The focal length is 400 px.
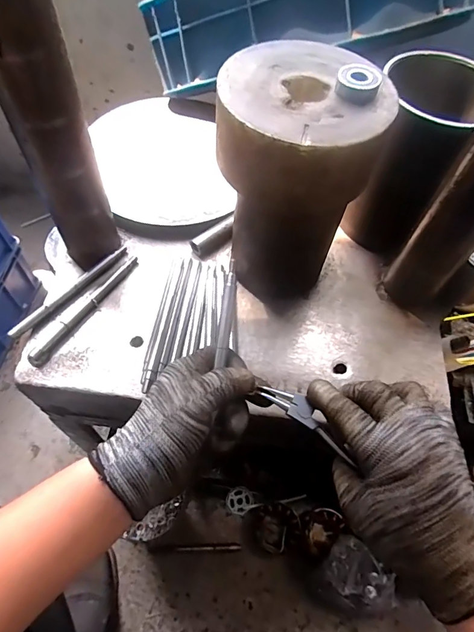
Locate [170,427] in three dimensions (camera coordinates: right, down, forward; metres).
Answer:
(-0.048, 0.081, 0.294)

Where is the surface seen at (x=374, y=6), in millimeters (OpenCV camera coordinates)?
(168, -377, 494)

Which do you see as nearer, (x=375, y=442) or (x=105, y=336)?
(x=375, y=442)

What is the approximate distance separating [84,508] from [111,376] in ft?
0.536

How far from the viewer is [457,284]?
0.459 m

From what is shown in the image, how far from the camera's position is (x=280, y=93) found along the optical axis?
12.93 inches

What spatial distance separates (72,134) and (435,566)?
1.443ft

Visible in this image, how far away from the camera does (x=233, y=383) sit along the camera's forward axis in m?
0.311

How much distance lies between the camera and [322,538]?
747 mm

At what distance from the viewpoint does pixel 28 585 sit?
26.5 centimetres

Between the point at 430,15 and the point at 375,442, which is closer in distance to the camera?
the point at 375,442

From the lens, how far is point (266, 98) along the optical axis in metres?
0.321

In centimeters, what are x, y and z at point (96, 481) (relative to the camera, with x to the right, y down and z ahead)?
(-9.9, 11.7, 28.5)

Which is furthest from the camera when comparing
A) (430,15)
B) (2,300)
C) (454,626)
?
(2,300)

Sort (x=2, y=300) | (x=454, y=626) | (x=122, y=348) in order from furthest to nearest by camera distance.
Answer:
(x=2, y=300), (x=122, y=348), (x=454, y=626)

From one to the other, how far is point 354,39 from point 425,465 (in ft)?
1.694

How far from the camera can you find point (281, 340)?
459 millimetres

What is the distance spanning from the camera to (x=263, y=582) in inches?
27.92

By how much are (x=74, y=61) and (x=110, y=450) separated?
2.933 ft

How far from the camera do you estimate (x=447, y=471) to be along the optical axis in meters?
0.278

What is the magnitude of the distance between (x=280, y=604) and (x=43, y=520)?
0.589 meters

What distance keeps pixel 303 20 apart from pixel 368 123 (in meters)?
0.317

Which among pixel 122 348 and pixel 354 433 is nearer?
pixel 354 433
